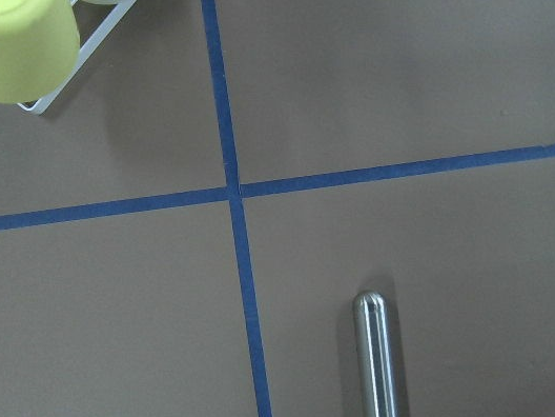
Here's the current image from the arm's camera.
Has the spot at pixel (x=200, y=370) got more than 63 centimeters of space between it and the camera? Yes or no?
=> no
I'm wondering how far the spot at pixel (x=168, y=398) is from the spot at pixel (x=399, y=10). Report lengths in centimeters.
=> 32.8
Is the gap between the camera and the spot at pixel (x=170, y=340) smaller than 20 centimeters? Yes or no?
=> no
Please identify which of the spot at pixel (x=44, y=34) and the spot at pixel (x=401, y=74) is nearest the camera.
=> spot at pixel (x=44, y=34)
Along the viewing direction, how far away is the spot at pixel (x=168, y=398)? Report lengths in centimeters.
=> 35.3
Say the depth of the spot at pixel (x=399, y=10). Report lengths in centimeters.
=> 35.8
How far is the spot at pixel (x=509, y=218) from me, looking through this camera? Report lengths in centimeters.
=> 36.2
Report the point-to-point distance between the spot at pixel (x=509, y=218) and the spot at pixel (x=200, y=370). Report lengths in centimeters.
=> 25.5
